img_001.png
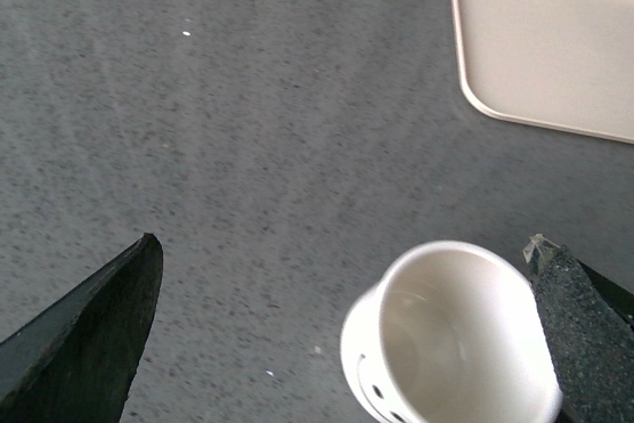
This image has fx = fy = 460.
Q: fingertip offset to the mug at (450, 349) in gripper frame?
right by 8.6 centimetres; down by 17.9 centimetres; forward by 10.8 centimetres
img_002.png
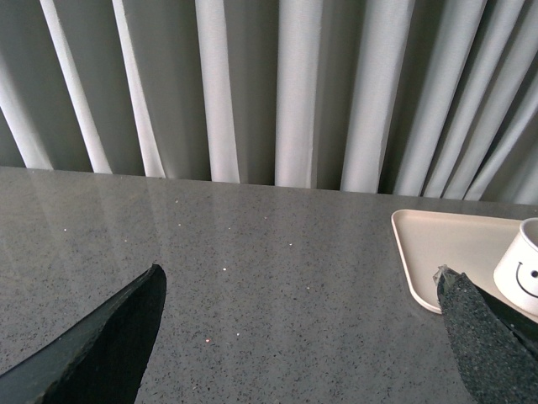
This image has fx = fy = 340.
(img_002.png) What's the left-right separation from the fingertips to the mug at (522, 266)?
right by 29.1 centimetres
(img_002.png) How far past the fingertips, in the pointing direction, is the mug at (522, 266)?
22.6 centimetres
